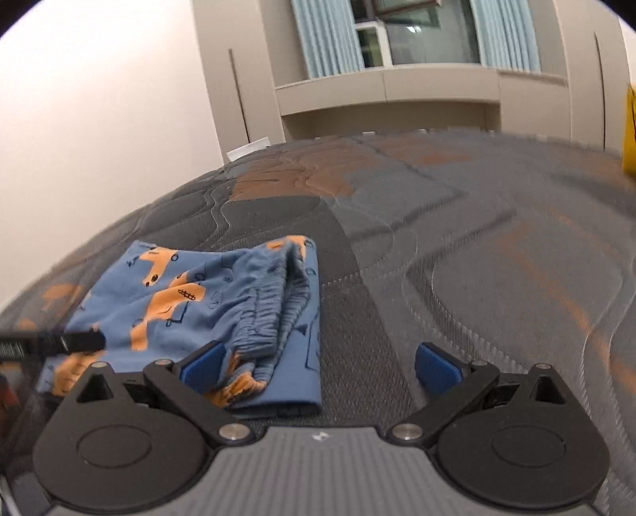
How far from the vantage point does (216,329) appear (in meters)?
0.169

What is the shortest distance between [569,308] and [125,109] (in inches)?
76.62

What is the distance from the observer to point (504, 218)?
12.07 inches

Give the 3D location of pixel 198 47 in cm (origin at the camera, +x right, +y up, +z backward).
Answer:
(-89.9, 166.7, -151.7)

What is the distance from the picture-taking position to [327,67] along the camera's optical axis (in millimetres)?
1774

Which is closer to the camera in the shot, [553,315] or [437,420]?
[437,420]

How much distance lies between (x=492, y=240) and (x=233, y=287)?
24.8 cm

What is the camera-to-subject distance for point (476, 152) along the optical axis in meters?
0.635

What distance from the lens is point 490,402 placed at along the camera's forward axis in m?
0.080

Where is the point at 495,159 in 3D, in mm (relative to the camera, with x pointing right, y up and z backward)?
(404, 278, -572)

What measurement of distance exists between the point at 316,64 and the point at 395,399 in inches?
91.39

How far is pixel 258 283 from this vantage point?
0.183m

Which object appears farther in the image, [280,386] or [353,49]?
[353,49]

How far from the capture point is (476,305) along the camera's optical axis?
0.195 meters

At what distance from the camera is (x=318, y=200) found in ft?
1.478

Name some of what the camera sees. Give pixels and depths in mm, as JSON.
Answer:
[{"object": "gathered waistband", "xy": [278, 313], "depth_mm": 163}, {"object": "pants", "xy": [198, 313], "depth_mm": 184}]

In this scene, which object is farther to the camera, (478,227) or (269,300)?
(478,227)

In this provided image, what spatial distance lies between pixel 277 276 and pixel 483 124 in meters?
2.134
